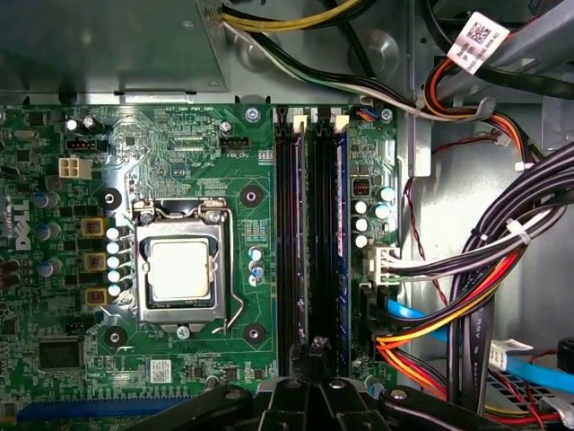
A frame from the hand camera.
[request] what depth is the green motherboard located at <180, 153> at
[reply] 19.0 centimetres.
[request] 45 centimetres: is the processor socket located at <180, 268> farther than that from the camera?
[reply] No.
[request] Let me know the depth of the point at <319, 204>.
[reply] 18.7 centimetres.
